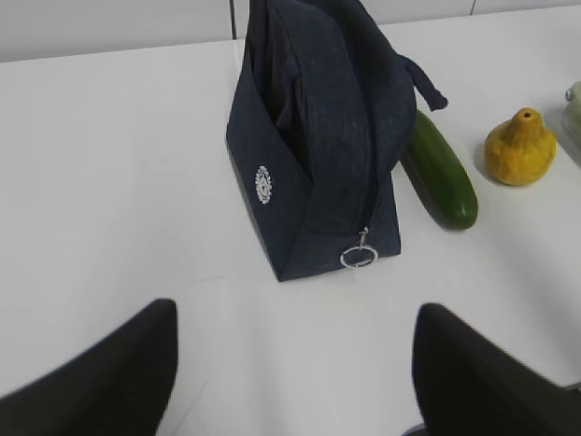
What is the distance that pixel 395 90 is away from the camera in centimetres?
30.6

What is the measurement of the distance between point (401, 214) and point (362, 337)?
0.139 metres

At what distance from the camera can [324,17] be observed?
309mm

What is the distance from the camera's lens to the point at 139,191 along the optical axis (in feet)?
1.537

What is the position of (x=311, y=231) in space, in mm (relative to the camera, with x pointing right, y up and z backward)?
(15, -9, -334)

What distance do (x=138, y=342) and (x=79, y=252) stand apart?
36.8cm

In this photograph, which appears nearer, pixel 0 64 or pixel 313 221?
pixel 313 221

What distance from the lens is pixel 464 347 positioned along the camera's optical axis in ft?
0.303

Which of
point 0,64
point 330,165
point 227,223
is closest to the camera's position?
point 330,165

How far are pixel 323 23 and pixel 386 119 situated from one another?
0.252ft

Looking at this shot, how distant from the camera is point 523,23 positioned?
70.9 centimetres

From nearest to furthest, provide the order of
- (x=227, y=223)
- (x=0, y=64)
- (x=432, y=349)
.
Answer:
1. (x=432, y=349)
2. (x=227, y=223)
3. (x=0, y=64)

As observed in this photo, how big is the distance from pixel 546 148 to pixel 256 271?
0.986 feet

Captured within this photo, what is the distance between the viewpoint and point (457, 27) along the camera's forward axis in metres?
0.699

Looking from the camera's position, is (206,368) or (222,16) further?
(222,16)

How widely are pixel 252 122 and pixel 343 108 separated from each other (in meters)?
0.129

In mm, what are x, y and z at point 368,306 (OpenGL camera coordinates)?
(65, -74, -387)

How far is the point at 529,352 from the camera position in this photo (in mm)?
363

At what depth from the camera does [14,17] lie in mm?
592

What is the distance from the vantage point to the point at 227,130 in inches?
19.71

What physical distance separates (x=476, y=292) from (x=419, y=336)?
330 millimetres

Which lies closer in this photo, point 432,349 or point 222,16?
point 432,349

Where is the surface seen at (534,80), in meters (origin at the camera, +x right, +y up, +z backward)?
(0.321, 0.181, -0.605)
